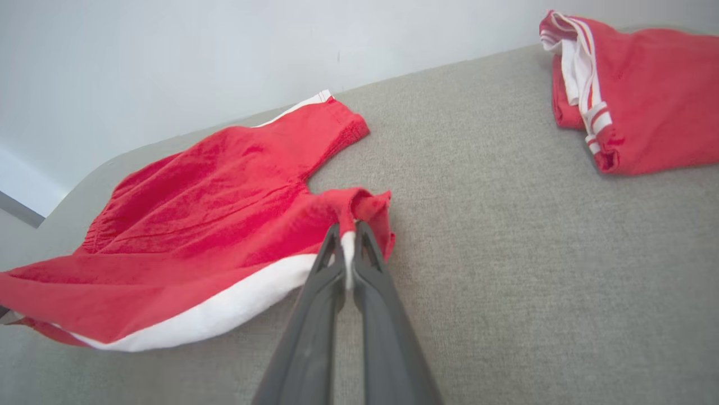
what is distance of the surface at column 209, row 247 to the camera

25.2 centimetres from the camera.

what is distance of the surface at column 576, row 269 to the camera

16.3 centimetres from the camera.

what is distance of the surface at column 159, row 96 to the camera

62.2 centimetres from the camera.

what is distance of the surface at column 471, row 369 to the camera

15.0 centimetres from the camera.

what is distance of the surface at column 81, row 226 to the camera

37.5 centimetres from the camera.

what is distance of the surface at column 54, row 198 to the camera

94.1 centimetres from the camera.

